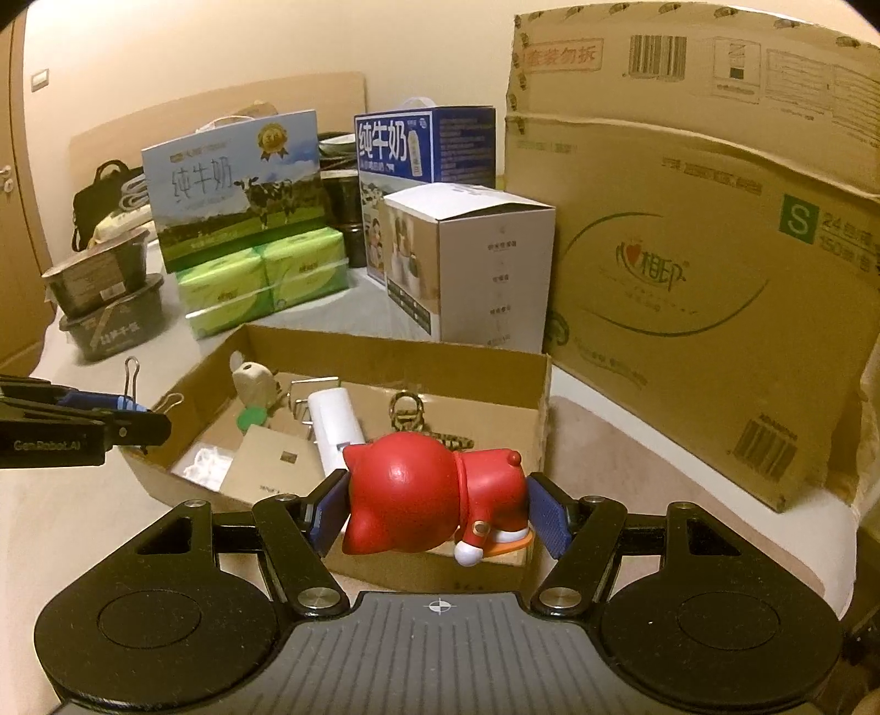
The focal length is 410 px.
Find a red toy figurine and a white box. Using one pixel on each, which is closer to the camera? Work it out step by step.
Red toy figurine: pixel (413, 493), depth ≈ 11.5 cm
White box: pixel (468, 254), depth ≈ 34.3 cm
Comparison: 11.5 < 34.3
Closer: red toy figurine
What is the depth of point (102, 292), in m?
0.47
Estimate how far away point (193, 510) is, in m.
0.08
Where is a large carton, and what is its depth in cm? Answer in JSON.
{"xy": [704, 160], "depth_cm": 22.5}
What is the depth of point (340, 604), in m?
0.06
